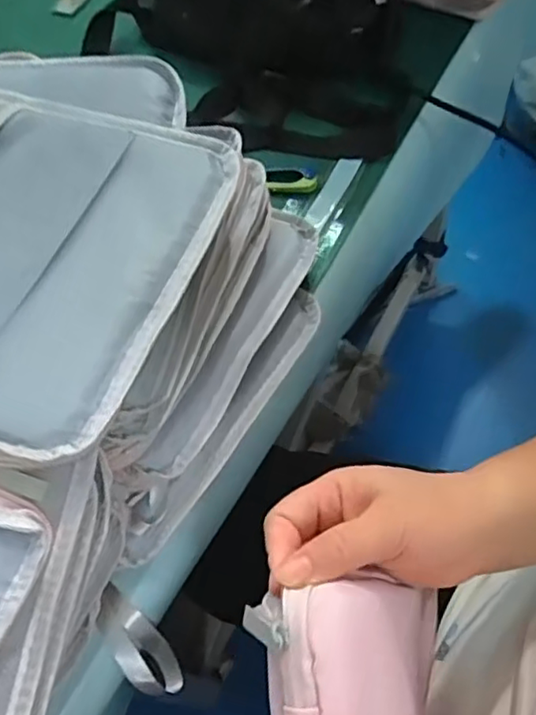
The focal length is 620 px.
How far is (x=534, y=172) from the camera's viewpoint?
1.39 metres

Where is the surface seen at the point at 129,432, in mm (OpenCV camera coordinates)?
(-78, 45, 358)

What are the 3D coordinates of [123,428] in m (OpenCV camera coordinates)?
(-0.081, 0.043, 0.356)

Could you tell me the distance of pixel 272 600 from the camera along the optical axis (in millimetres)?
282

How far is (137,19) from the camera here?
2.141ft

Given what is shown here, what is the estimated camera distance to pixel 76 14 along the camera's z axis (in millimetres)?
690

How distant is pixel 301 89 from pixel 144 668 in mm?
482

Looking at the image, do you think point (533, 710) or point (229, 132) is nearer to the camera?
point (533, 710)

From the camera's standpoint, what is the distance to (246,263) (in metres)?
0.43

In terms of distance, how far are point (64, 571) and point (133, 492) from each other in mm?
88

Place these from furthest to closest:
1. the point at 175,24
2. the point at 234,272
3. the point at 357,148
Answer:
the point at 175,24 → the point at 357,148 → the point at 234,272

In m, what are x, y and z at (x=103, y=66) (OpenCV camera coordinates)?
(-0.109, -0.194, 0.448)

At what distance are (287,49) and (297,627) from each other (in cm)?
49.9

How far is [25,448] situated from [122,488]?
0.311 ft

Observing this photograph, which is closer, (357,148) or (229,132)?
(229,132)

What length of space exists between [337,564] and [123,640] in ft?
0.54

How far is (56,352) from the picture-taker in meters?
0.33

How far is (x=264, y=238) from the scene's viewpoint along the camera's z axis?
1.444ft

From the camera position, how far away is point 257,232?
43.5 cm

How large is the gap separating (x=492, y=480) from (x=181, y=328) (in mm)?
194

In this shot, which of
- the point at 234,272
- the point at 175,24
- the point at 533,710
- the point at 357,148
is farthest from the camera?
the point at 175,24

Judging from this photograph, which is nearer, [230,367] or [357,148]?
[230,367]

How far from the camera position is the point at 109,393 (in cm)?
31.4
